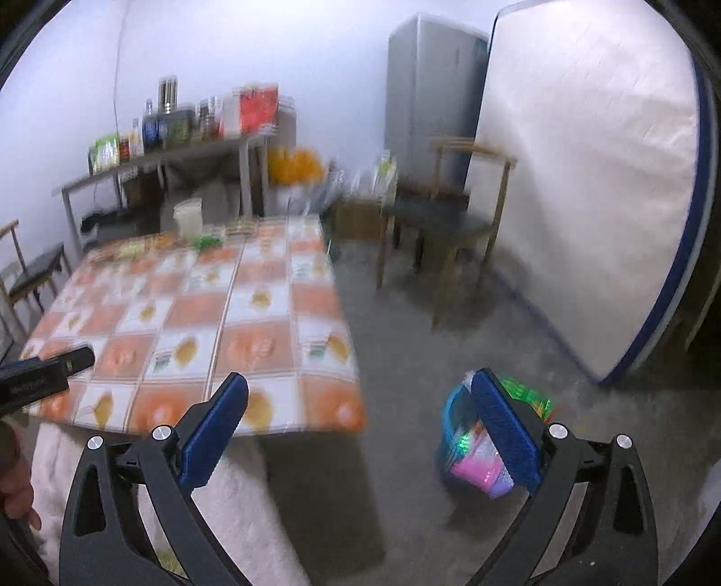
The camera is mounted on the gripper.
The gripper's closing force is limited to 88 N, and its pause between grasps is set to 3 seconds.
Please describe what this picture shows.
A wrist or hand-held camera with a gripper in front views a room containing a covered table, wooden chairs, a cluttered shelf, a tall grey cabinet-like appliance and a small bin on a grey floor.
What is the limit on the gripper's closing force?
88 N
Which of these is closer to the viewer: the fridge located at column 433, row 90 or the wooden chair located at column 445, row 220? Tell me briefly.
Looks like the wooden chair.
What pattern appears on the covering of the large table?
The covering has a checked pattern of orange and white squares with motifs in some of them.
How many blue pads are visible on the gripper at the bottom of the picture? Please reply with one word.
Two
